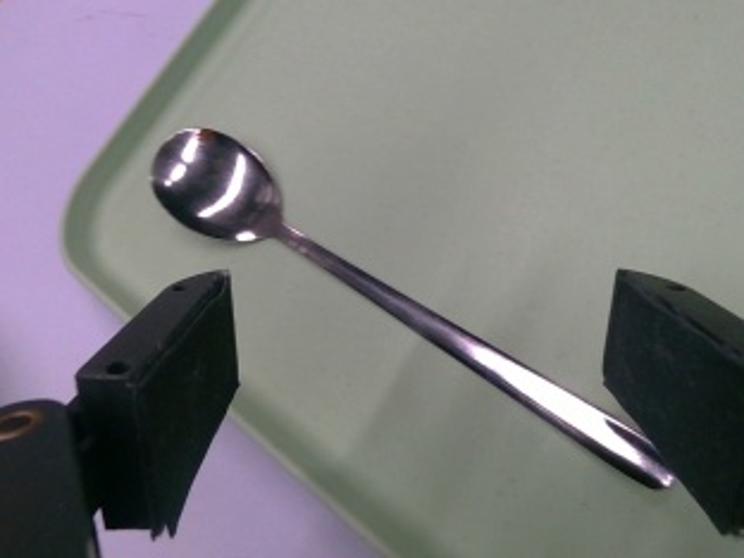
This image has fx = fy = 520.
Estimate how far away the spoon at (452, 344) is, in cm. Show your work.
Real span: about 18.7 cm
Edge pixels: (159, 149), (663, 485)
Span in the image = sqrt((663 - 159)^2 + (485 - 149)^2) = 606 px
Distance from the camera = focal length * real span / span in the image = 520 * 18.7 / 606 = 16.0 cm
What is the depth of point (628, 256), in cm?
13.6
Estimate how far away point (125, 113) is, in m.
0.237
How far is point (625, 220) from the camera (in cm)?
13.9
